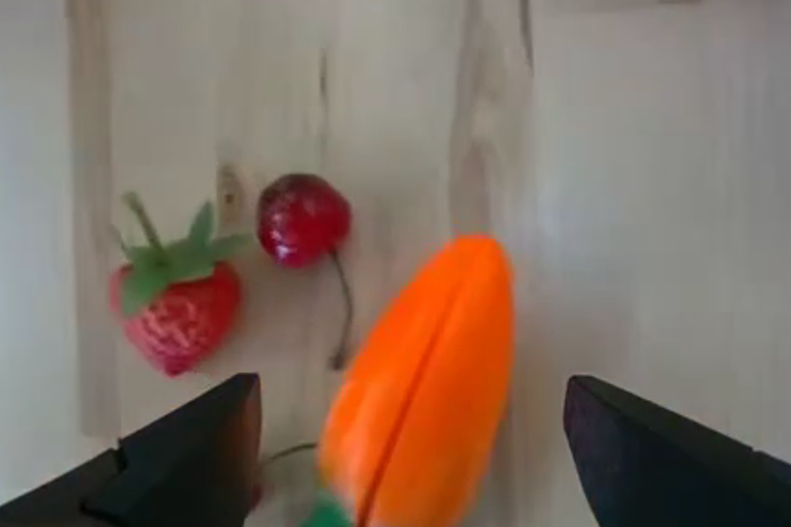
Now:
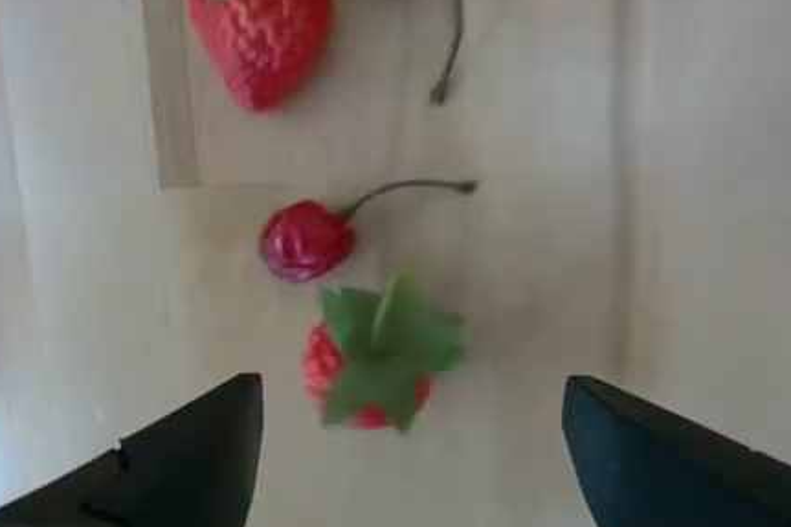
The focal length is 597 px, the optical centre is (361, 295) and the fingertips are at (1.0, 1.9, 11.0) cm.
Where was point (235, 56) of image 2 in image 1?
[149, 347]
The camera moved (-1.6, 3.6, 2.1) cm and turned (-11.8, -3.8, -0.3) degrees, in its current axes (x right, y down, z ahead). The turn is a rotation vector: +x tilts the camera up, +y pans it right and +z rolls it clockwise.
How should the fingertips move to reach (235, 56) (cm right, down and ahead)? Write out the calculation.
In image 1: (149, 347)
Lens distortion: small
With the camera's turn undone = (149, 347) rotated by (11.8, 3.8, 0.3) degrees = (192, 223)
Parallax in y = 223 - 56 = 167 px
Pixels from centre = 223 - 295 = -72 px
Depth = (focal length * move down - pixels from centre * move ahead) / parallax = (597 * 3.6 - (-72) * 2.1) / 167 = (2149.2 - (-151.2)) / 167 = 2300.4 / 167 = 13.8 cm
Right of the camera = (x - centre x) * depth / focal length = (235 - 361) * 13.8 / 597 = -2.9 cm
Down from the camera = (y - centre y) * depth / focal length = (56 - 295) * 13.8 / 597 = -5.5 cm
From the fingertips = (right, down, depth) - fingertips = (-2.9, -5.5, 13.8) - (1.0, 1.9, 11.0) = (-3.9, -7.4, 2.8) cm
Between the fingers? no
